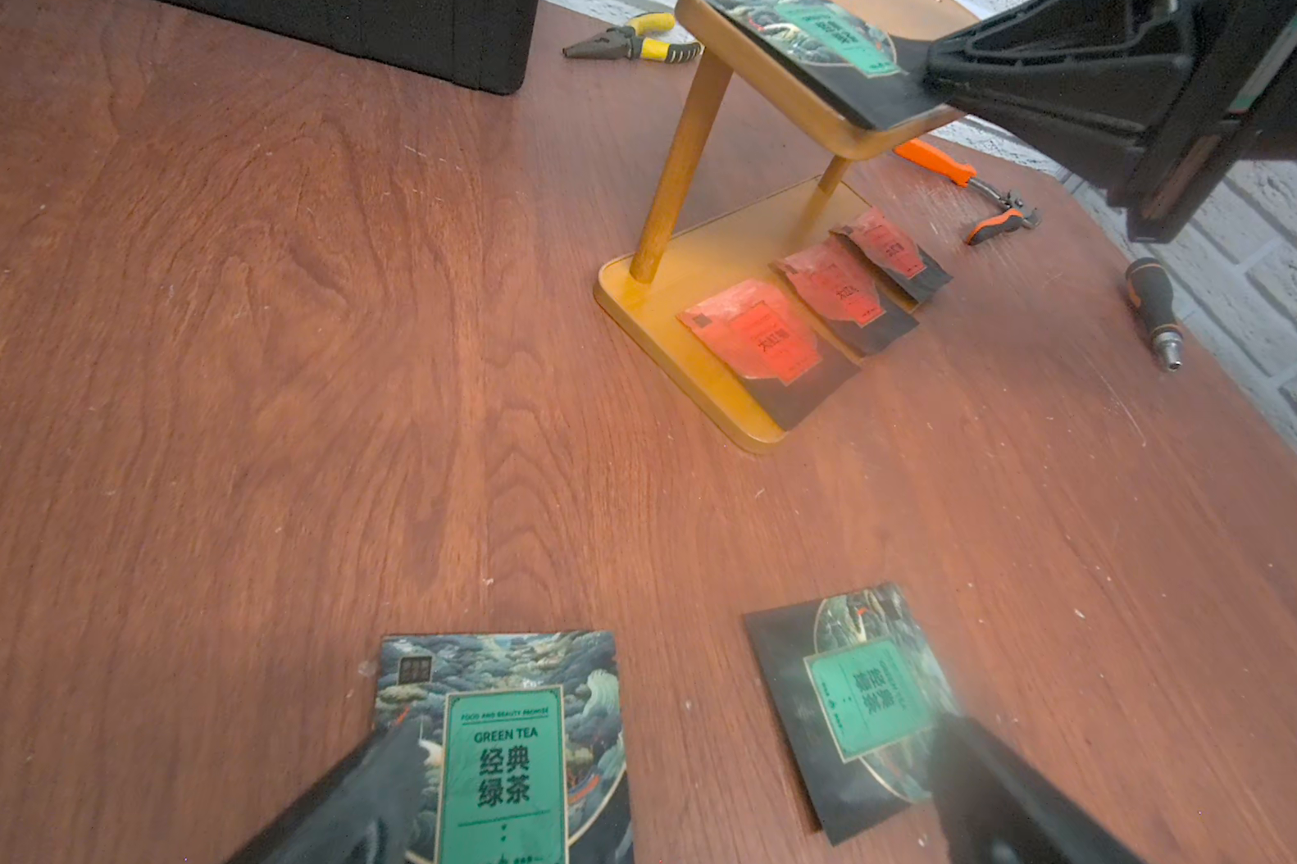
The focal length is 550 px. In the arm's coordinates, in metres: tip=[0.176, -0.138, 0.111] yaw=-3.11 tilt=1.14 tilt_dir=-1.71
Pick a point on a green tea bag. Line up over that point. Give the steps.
Green tea bag: pixel (507, 773)
Where the gripper would land: (564, 800)
Gap right in the picture ~ -0.020 m
Gap up in the picture ~ 0.006 m
Picture right, in the arm's axes = (cos(yaw), sin(yaw)) = (cos(-3.11), sin(-3.11)) = (-1.000, -0.032)
Picture up, in the arm's axes = (-sin(yaw), cos(yaw)) = (0.032, -1.000)
Move = gap right * picture right + gap up * picture up = -0.020 * (-1.000, -0.032) + 0.006 * (0.032, -1.000) = (0.020, -0.005) m
New position = tip + move = (0.176, -0.138) + (0.020, -0.005) = (0.196, -0.143) m
Distance to move = sqrt(0.020**2 + (-0.005)**2) = 0.021 m
Lined up before the move (within 0.02 m)? 0.021 >= 0.02, so no
